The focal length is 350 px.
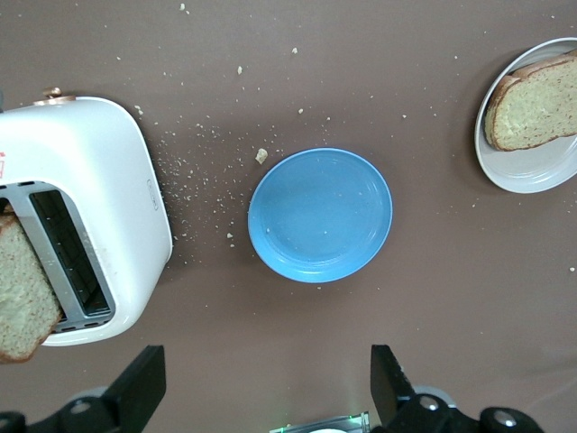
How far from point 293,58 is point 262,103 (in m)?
0.063

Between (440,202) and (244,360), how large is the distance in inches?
15.92

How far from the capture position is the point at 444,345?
0.628 meters

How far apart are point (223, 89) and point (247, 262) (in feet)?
0.788

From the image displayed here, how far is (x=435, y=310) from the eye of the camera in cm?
59.2

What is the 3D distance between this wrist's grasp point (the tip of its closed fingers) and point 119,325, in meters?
0.241

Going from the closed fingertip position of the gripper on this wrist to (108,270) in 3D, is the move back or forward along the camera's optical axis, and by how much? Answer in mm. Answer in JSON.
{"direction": "forward", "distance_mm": 150}

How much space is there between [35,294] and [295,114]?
1.087 ft

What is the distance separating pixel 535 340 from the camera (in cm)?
64.8

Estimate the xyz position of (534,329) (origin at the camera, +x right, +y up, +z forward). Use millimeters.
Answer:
(446, -201, 637)

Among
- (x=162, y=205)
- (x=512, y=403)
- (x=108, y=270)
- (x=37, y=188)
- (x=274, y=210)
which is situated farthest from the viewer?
(x=512, y=403)

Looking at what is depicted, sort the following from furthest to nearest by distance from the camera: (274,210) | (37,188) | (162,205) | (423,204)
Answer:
1. (423,204)
2. (274,210)
3. (162,205)
4. (37,188)

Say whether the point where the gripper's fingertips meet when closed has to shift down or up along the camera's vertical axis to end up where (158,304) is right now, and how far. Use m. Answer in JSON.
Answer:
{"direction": "down", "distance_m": 0.064}

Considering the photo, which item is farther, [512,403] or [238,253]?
[512,403]

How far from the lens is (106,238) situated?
0.306m

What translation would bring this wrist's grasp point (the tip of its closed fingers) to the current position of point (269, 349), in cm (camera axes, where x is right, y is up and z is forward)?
(-2.7, -15.4, 42.0)

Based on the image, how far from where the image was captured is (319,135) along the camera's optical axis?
0.452m

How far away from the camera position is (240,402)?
2.056 feet

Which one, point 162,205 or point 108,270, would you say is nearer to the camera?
point 108,270

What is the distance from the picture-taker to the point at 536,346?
0.655 meters

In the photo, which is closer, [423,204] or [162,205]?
[162,205]

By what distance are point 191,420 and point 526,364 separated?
2.119ft

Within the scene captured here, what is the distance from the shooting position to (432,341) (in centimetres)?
62.0

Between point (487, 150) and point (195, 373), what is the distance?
56.9 cm

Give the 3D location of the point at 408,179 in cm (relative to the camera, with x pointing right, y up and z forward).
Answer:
(16.5, 5.8, 49.0)

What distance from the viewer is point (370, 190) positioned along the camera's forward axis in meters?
0.477

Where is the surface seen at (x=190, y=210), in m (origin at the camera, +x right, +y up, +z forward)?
(-0.136, 0.013, 0.471)
